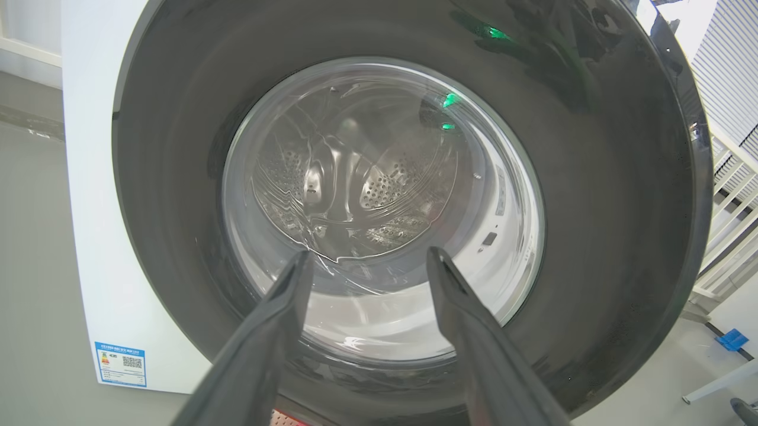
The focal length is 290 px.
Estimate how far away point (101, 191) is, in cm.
26.8
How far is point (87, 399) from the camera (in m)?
0.409
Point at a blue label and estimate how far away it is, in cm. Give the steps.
Location: (121, 364)
Edges: (97, 362), (146, 367)
Apparent span = sqrt((146 - 97)^2 + (367 - 362)^2) = 49 px
Real span: about 6.9 cm
Distance = focal length * real span / apparent span = 290 * 6.9 / 49 = 40.8 cm
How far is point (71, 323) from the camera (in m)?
0.479
